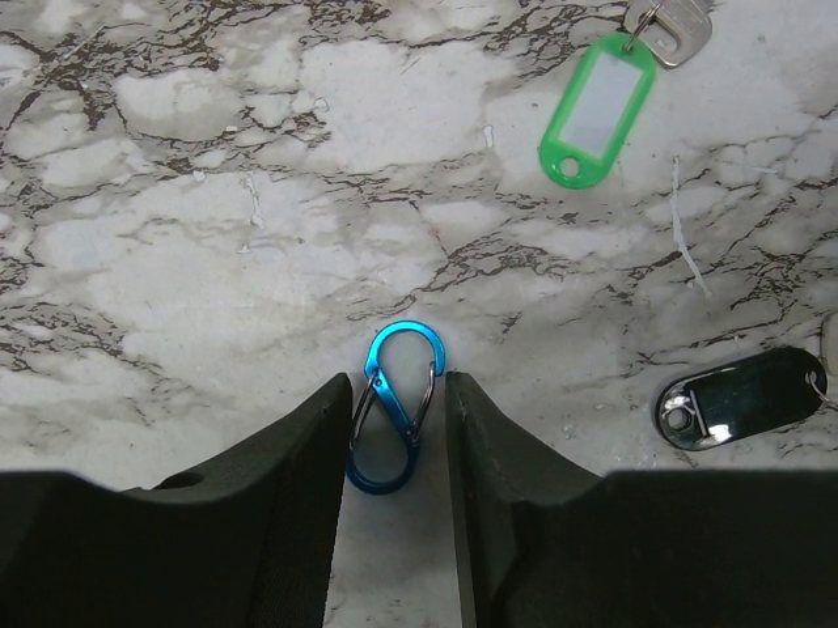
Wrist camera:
1. Which side of the image centre has room free of the green-tagged key at pixel (612, 81), right or left?
left
2. Suppose the gripper picks items starting from the bottom of the frame and working up. Which of the green-tagged key at pixel (612, 81) or the blue clip does it pick first?
the blue clip
3. Which vertical rule-of-thirds line is the green-tagged key at pixel (612, 81) farther from: right or left?
left
